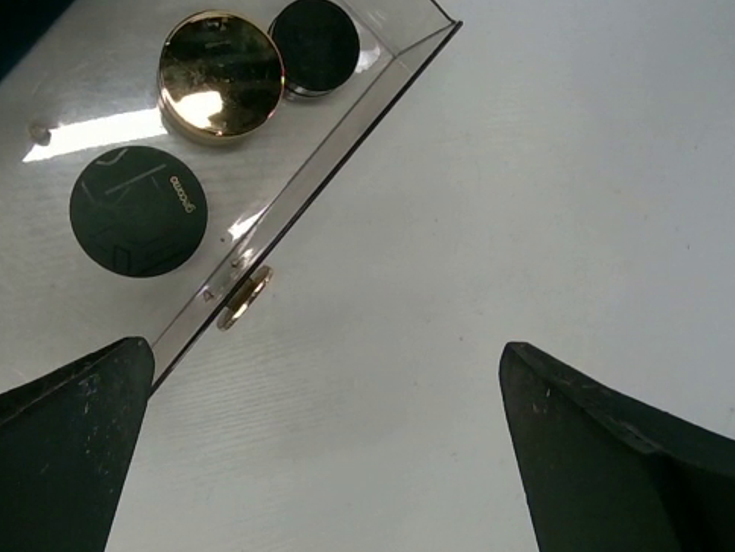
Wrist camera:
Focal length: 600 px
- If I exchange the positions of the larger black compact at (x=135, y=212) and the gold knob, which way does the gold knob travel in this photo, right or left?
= left
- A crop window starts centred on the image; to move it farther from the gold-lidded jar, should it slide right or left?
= right
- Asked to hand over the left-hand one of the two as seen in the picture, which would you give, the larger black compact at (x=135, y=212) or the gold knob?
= the larger black compact
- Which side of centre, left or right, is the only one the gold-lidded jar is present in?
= left
